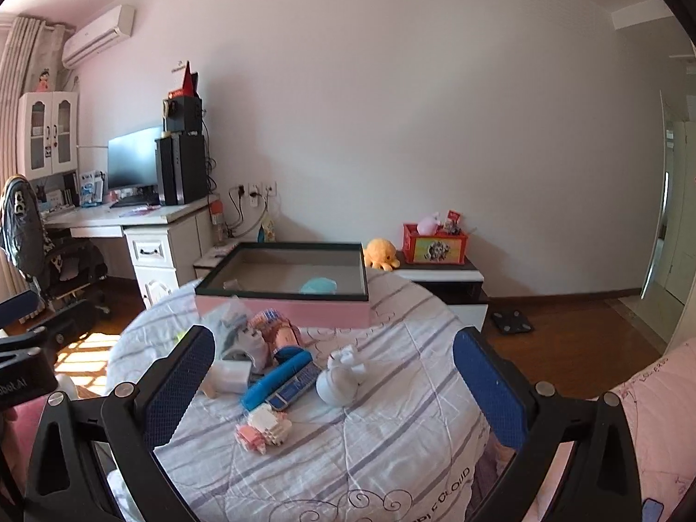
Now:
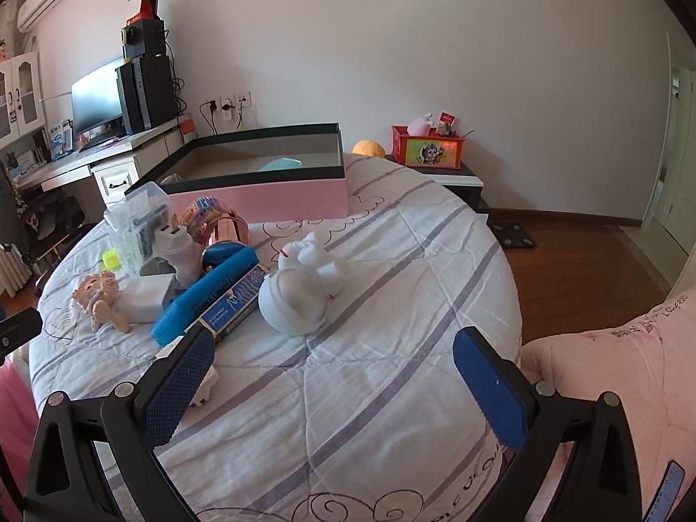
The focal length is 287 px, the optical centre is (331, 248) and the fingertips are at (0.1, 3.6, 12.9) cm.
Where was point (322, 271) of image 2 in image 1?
[355, 369]
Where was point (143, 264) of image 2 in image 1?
[225, 352]
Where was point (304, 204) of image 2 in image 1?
[338, 317]
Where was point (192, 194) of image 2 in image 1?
[255, 302]
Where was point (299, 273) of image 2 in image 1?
[341, 369]
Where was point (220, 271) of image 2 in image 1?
[289, 365]
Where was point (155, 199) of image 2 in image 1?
[237, 309]
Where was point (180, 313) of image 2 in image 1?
[263, 389]
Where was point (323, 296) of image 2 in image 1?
[355, 383]
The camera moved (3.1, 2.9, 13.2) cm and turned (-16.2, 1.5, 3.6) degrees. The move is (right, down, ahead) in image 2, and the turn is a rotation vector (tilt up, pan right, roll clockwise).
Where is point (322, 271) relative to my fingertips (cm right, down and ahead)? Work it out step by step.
Same point in image 1: (355, 369)
Lens distortion: too large to triangulate
Depth ≈ 19.9 cm
Right of the camera = (x - centre x) · depth / focal length = (322 - 331) · 19.9 / 287 = -0.6 cm
Down from the camera = (y - centre y) · depth / focal length = (271 - 248) · 19.9 / 287 = 1.6 cm
From the fingertips = (right, down, depth) - fingertips = (-0.6, 1.6, 19.9) - (0.1, 3.6, 12.9) = (-0.7, -2.0, 7.0) cm
Between the fingers? no
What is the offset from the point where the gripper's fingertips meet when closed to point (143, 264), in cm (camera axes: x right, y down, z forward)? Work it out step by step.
Same point in image 1: (225, 352)
Lens distortion: too large to triangulate
Depth ≈ 21.6 cm
Right of the camera ≈ -16.9 cm
Down from the camera ≈ 1.4 cm
From the fingertips = (right, down, depth) - fingertips = (-16.9, 1.4, 21.6) - (0.1, 3.6, 12.9) = (-17.0, -2.2, 8.7) cm
Between the fingers? no
